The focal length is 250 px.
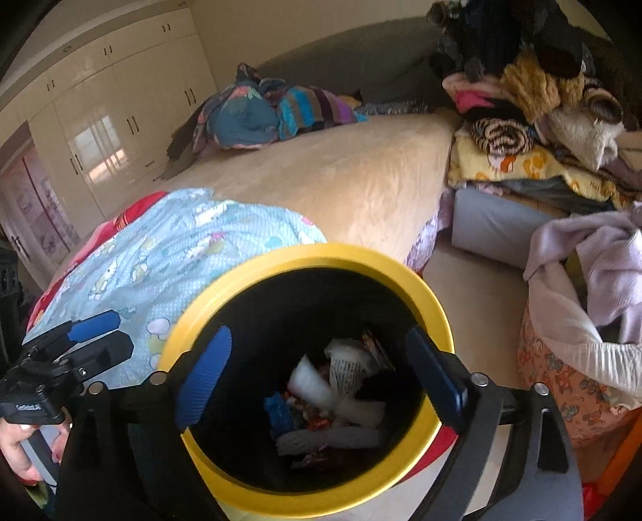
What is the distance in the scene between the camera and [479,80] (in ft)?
1.56

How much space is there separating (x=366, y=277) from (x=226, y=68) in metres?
3.15

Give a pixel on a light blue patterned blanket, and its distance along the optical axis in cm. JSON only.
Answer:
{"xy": [160, 256], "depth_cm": 41.4}

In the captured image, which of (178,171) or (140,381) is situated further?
(178,171)

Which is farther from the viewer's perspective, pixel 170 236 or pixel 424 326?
pixel 170 236

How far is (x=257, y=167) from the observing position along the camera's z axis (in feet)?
2.56

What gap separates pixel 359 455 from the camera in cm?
22.7

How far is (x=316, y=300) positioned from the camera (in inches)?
12.04

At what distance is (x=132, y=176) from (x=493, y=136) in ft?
10.28

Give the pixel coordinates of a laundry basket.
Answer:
(569, 384)

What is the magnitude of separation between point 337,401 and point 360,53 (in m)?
1.67

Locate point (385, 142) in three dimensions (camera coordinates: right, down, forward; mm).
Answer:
(194, -352, 641)

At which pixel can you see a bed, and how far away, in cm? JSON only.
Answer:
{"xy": [341, 180], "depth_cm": 49.6}

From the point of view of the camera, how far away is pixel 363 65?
1112mm

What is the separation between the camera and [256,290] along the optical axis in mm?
288

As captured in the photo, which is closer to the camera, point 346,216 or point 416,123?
point 346,216

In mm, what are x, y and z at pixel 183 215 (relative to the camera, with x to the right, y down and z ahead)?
(-311, -108, 498)

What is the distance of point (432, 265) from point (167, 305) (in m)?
0.81

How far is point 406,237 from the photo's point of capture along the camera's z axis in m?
0.62

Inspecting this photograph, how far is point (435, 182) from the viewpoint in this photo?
2.234 ft
